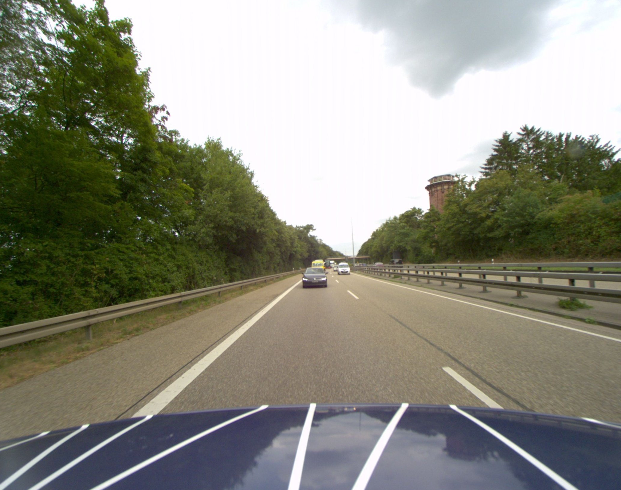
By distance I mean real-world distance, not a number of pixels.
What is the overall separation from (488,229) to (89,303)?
143 ft

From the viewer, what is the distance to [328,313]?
8960 millimetres

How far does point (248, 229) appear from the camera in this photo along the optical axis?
86.2ft

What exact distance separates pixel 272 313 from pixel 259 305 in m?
2.64

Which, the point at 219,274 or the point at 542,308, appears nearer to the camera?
the point at 542,308

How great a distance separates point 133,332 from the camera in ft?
23.2

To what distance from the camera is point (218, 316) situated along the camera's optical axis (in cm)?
951

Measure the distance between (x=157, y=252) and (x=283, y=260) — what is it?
43113mm

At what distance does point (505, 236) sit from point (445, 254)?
17.6 m

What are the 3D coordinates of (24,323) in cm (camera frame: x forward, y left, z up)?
(718, 762, -212)

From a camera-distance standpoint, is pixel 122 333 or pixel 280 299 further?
pixel 280 299

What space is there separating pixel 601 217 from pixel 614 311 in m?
24.8

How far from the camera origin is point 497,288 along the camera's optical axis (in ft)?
33.0

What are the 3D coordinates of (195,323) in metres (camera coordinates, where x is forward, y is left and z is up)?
(8.20, 3.53, -2.43)

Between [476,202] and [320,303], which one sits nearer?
[320,303]

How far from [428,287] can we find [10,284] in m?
17.0

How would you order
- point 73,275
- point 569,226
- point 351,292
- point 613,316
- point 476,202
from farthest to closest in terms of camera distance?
point 476,202
point 569,226
point 351,292
point 73,275
point 613,316

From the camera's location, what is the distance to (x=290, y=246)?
5443 centimetres

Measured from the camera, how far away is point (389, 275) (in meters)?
28.8

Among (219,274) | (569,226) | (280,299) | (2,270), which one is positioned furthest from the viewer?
(569,226)

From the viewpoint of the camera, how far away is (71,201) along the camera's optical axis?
9.22 metres

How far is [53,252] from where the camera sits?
860 cm

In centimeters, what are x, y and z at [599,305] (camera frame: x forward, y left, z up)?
(639, -698, -148)
